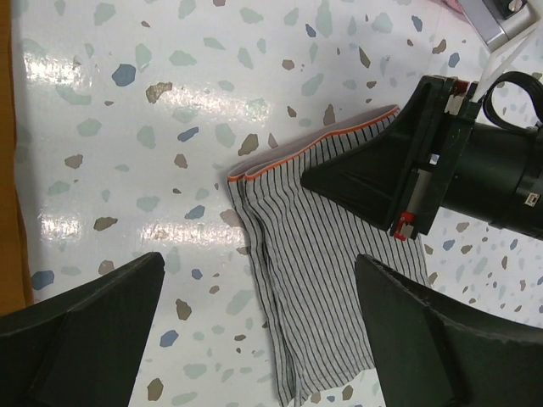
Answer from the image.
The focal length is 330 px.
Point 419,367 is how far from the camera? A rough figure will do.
About 8cm.

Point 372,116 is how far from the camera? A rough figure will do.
About 29cm.

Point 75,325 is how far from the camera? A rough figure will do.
About 8cm.

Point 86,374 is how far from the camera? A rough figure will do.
About 9cm.

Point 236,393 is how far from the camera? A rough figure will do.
About 30cm.

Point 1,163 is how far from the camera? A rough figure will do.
About 18cm.

